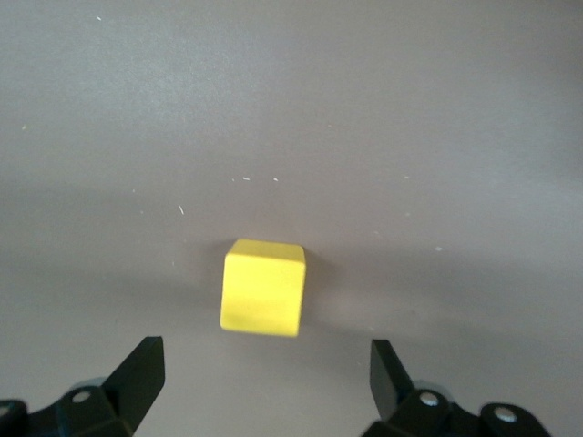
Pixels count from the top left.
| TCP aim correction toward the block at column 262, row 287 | Left by 8 millimeters, then up by 10 millimeters |
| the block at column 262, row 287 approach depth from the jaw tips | 60 millimeters |
